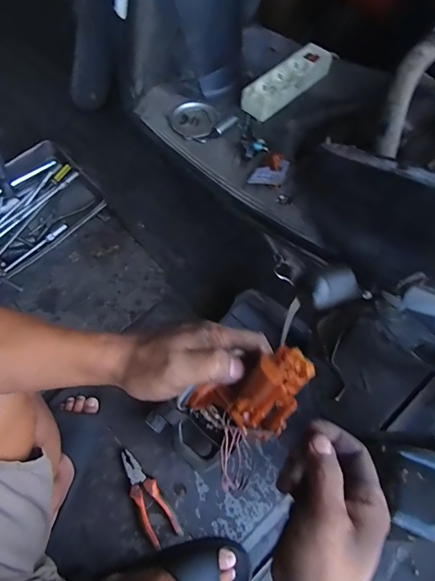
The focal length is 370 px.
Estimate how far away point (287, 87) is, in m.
0.669
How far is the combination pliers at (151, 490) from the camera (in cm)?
68.3
